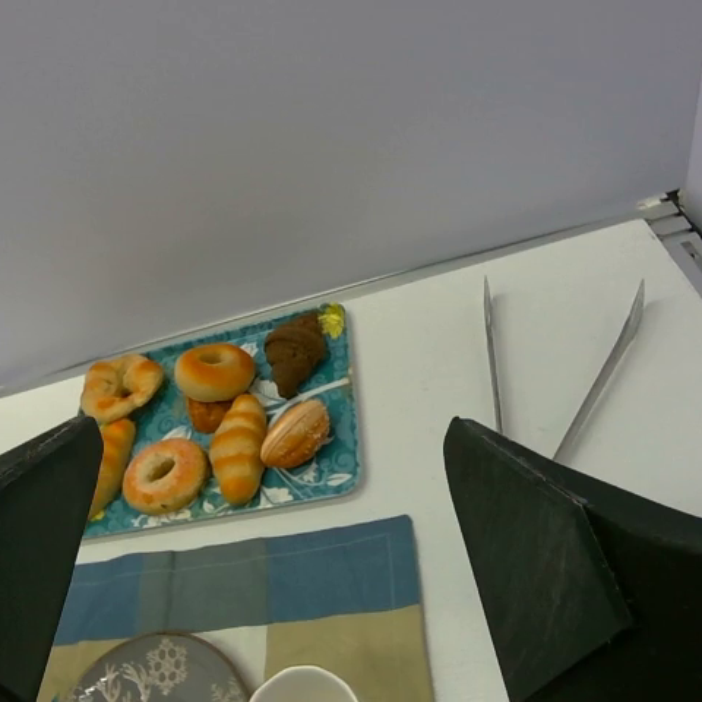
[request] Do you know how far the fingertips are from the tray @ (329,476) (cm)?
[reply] Approx. 44.2cm.
